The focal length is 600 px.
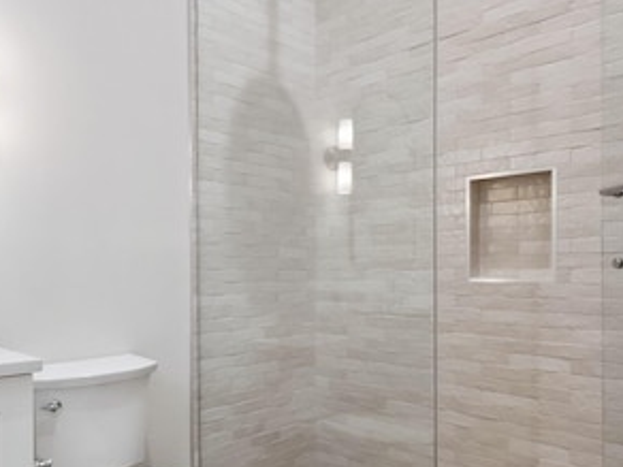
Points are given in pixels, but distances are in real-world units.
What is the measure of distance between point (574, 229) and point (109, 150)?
1.59 m

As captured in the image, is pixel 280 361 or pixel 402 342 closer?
pixel 402 342

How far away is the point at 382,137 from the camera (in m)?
1.90

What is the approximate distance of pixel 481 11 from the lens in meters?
2.44

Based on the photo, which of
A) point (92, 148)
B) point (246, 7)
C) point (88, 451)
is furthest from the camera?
point (246, 7)

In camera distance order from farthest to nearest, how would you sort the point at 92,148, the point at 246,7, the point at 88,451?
the point at 246,7, the point at 92,148, the point at 88,451

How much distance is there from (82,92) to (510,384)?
1.82 meters

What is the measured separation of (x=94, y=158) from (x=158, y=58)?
0.49m

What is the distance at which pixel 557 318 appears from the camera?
2.23 metres

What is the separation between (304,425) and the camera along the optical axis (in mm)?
2194

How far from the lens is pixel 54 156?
6.06 ft

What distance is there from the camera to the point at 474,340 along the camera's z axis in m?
2.38

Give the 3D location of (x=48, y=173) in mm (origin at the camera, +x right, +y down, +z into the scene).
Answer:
(-853, -197, 1824)

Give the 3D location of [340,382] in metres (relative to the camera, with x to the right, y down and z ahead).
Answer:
(0.09, 0.51, 2.06)

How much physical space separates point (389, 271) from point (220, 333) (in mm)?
714

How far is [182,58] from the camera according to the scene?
2291mm

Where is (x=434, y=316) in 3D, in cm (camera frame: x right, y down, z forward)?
(33, 24, 177)

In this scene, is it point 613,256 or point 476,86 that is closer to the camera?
point 613,256

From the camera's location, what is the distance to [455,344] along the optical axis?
2.42 m

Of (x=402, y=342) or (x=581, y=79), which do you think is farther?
(x=581, y=79)

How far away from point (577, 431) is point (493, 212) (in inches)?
32.0

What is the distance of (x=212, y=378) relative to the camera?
2.23m

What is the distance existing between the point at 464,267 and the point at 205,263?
975 millimetres
